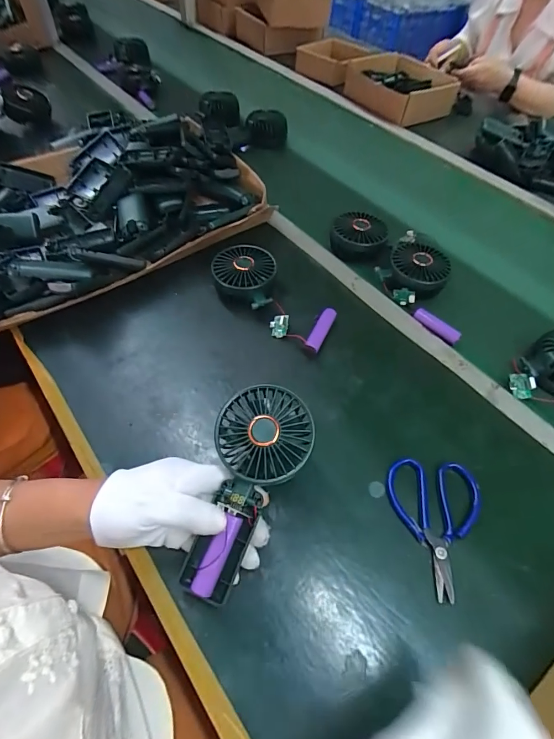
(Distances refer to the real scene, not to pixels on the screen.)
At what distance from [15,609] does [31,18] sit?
1311 mm

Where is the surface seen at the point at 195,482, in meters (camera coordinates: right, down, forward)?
(-0.072, 0.100, 0.342)

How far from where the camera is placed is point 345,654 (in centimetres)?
32.0

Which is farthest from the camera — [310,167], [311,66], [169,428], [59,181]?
[311,66]

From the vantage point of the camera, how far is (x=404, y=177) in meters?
0.904

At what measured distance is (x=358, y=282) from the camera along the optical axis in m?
0.568

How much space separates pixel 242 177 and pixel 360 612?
2.030ft

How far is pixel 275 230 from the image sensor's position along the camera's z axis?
611 millimetres

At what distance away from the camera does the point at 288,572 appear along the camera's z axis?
1.163 ft

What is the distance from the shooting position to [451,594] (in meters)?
0.337

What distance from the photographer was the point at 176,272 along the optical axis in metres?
0.575

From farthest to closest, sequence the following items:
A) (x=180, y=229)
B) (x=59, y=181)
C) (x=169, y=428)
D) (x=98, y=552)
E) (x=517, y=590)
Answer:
(x=59, y=181) > (x=180, y=229) > (x=98, y=552) > (x=169, y=428) > (x=517, y=590)

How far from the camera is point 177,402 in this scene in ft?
1.478

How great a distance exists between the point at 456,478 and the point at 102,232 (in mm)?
561

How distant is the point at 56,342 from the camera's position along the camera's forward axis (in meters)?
0.498

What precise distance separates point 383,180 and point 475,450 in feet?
2.511

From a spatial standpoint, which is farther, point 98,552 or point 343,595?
point 98,552

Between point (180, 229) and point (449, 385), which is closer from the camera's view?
point (449, 385)

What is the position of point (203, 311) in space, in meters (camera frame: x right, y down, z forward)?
(-0.102, -0.080, 0.534)

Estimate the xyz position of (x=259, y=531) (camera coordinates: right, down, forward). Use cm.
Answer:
(-1.6, 14.1, 33.7)

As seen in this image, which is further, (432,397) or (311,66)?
(311,66)

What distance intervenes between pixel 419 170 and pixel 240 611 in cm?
92.2

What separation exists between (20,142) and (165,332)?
0.648m
